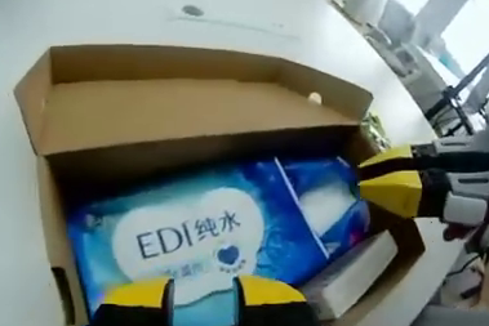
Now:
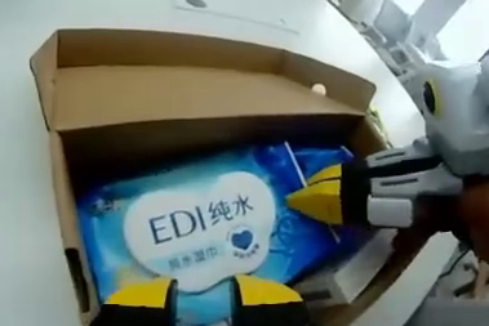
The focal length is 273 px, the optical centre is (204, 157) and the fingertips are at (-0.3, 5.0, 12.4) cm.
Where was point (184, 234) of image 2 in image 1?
[171, 250]
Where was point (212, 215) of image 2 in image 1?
[198, 232]
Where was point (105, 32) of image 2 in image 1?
[97, 48]
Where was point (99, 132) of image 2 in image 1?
[88, 154]
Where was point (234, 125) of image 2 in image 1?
[224, 142]
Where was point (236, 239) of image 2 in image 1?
[223, 254]
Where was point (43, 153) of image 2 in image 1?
[31, 174]
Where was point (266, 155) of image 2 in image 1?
[255, 170]
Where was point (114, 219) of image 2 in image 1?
[103, 235]
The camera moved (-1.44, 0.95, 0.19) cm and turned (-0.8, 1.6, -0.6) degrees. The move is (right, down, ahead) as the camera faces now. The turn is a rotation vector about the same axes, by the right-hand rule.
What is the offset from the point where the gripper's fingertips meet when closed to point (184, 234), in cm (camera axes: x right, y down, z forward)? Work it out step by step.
In image 1: (171, 250)
Lens distortion: small
With the camera's turn undone = (171, 250) rotated by (0.8, -1.6, 0.6) degrees = (162, 246)
Shift in x = 162 - 184 = -22 px
Pixels from centre = 162 - 204 = -42 px
Depth = (focal length * move right - pixels from centre * move ahead) / shift = (273 * (-1.44) - (-42) * 0.19) / (-22) = (-393.12 - (-7.98)) / (-22) = -385.14 / (-22) = 17.5 cm
Right of the camera ≈ -1.4 cm
Down from the camera ≈ 5.1 cm
Offset = (right, down, depth) - fingertips = (-1.4, 5.1, 17.5) - (-0.3, 5.0, 12.4) = (-1.1, 0.1, 5.1) cm
Between the fingers? no
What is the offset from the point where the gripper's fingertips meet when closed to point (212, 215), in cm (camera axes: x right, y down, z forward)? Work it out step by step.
In image 1: (198, 232)
Lens distortion: small
With the camera's turn undone = (198, 232) rotated by (0.8, -1.6, 0.6) degrees = (190, 228)
Shift in x = 190 - 212 = -22 px
Pixels from centre = 190 - 204 = -14 px
Depth = (focal length * move right - pixels from centre * move ahead) / shift = (273 * (-1.44) - (-14) * 0.19) / (-22) = (-393.12 - (-2.66)) / (-22) = -390.46 / (-22) = 17.7 cm
Right of the camera = (x - centre x) * depth / focal length = (212 - 204) * 17.7 / 273 = 0.5 cm
Down from the camera = (y - centre y) * depth / focal length = (215 - 157) * 17.7 / 273 = 3.8 cm
Offset = (right, down, depth) - fingertips = (0.5, 3.8, 17.7) - (-0.3, 5.0, 12.4) = (0.8, -1.2, 5.3) cm
Between the fingers? no
